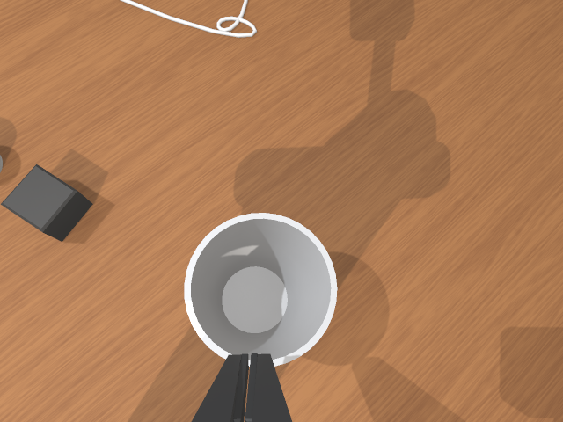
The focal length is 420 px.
Question: Horizontally speaking, is the cube at (47, 203) right of the tool tip?
Answer: no

Question: Is the surface at (313, 210) found on the right side of the jaws from the camera's view?
Answer: yes

Question: How should I move, left or right, to get my gripper in line with the surface at (504, 229)?
Answer: right

Question: Tell me the sideways distance I'd have to cover to line up with the surface at (188, 411). I need it in m. Count right as positive.
Answer: -0.045

